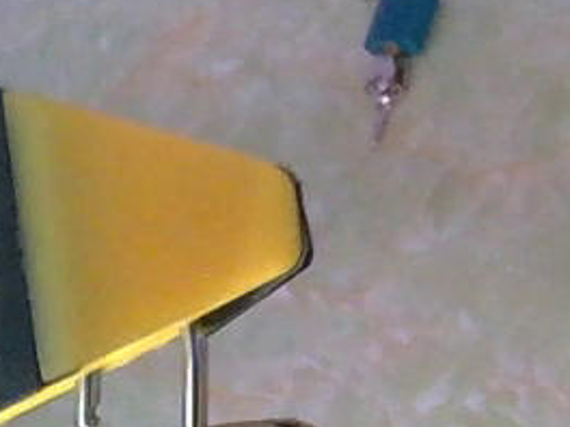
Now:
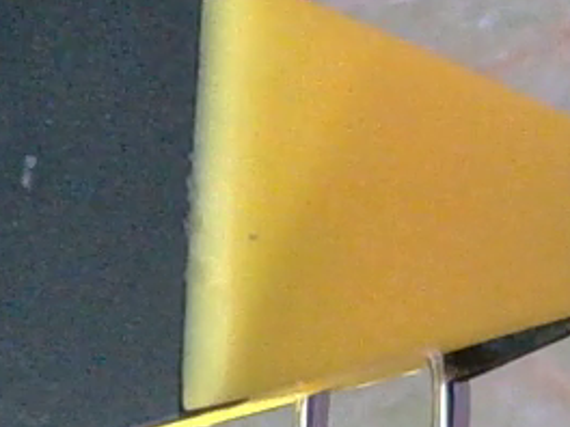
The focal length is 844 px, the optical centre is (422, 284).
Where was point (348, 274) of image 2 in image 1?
moved
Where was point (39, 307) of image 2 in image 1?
moved
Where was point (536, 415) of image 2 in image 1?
hidden
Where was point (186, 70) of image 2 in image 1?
moved
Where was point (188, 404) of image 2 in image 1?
moved
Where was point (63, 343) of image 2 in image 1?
moved
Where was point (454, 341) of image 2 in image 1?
moved
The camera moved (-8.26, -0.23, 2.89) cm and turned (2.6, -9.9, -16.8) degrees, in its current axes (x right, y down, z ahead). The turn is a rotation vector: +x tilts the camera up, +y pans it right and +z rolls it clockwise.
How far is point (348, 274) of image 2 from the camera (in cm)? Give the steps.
Same point in image 1: it moved, so can't triangulate
Depth ≈ 6.7 cm
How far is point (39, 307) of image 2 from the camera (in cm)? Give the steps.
Same point in image 1: it moved, so can't triangulate
Depth ≈ 7.3 cm
